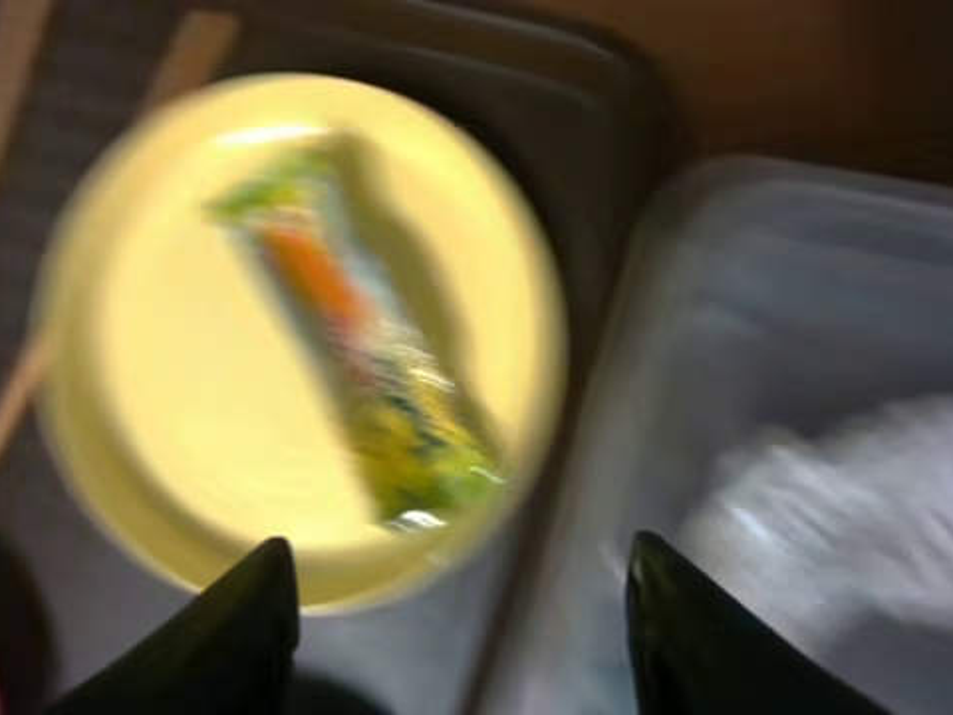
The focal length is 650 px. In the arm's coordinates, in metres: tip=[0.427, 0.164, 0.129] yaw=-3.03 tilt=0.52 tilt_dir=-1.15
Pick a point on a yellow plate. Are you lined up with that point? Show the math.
Yellow plate: pixel (191, 433)
Spot straight below the gripper: (512, 482)
Gap right in the image ~ -0.123 m
Gap up in the image ~ 0.014 m
Image right, in the arm's axes = (cos(yaw), sin(yaw)) = (cos(-3.03), sin(-3.03)) = (-0.994, -0.111)
Image up, in the arm's axes = (-sin(yaw), cos(yaw)) = (0.111, -0.994)
Move = gap right * image right + gap up * image up = -0.123 * (-0.994, -0.111) + 0.014 * (0.111, -0.994) = (0.124, 0.000) m
Target = tip + move = (0.427, 0.164) + (0.124, 0.000) = (0.551, 0.164) m
Distance to move = sqrt(0.124**2 + 0.000**2) = 0.124 m
Lined up (within 0.02 m)? 0.124 >= 0.02, so no
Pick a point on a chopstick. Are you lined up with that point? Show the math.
Chopstick: pixel (205, 36)
Spot straight below the gripper: (512, 482)
Gap right in the image ~ -0.119 m
Gap up in the image ~ 0.168 m
Image right, in the arm's axes = (cos(yaw), sin(yaw)) = (cos(-3.03), sin(-3.03)) = (-0.994, -0.111)
Image up, in the arm's axes = (-sin(yaw), cos(yaw)) = (0.111, -0.994)
Move = gap right * image right + gap up * image up = -0.119 * (-0.994, -0.111) + 0.168 * (0.111, -0.994) = (0.137, -0.154) m
Target = tip + move = (0.427, 0.164) + (0.137, -0.154) = (0.564, 0.010) m
Distance to move = sqrt(0.137**2 + (-0.154)**2) = 0.206 m
Lined up (within 0.02 m)? 0.206 >= 0.02, so no
